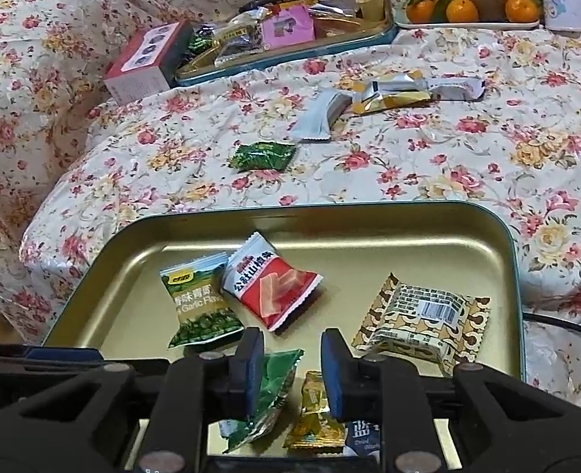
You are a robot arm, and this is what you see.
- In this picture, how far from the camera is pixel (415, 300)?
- about 242 millimetres
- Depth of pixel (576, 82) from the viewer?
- about 348 millimetres
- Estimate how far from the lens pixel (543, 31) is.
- about 424 millimetres
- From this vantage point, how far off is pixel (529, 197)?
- about 282 millimetres
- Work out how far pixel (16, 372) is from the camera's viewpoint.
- about 114 millimetres
